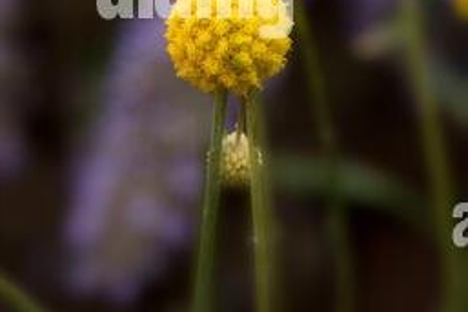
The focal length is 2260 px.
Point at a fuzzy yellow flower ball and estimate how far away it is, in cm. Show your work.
Position in the image: (228, 33)
Edges: (168, 50), (288, 17)
Apparent span = √((288 − 168)² + (50 − 17)²) = 124 px
True span ≈ 2.5 cm
Depth = focal length × true span ÷ apparent span = 2260 × 2.5 ÷ 124 = 45.6 cm
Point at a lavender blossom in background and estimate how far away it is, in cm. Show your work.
Position in the image: (135, 170)
Edges: (113, 298), (161, 24)
Apparent span = √((161 − 113)² + (298 − 24)²) = 278 px
True span ≈ 8.7 cm
Depth = focal length × true span ÷ apparent span = 2260 × 8.7 ÷ 278 = 70.7 cm
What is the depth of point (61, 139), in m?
0.81
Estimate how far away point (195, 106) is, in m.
0.72
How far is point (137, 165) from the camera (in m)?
0.71
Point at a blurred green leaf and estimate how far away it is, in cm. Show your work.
Position in the image: (350, 187)
Edges: (274, 165), (425, 207)
Apparent span = √((425 − 274)² + (207 − 165)²) = 157 px
True span ≈ 5.1 cm
Depth = focal length × true span ÷ apparent span = 2260 × 5.1 ÷ 157 = 73.4 cm
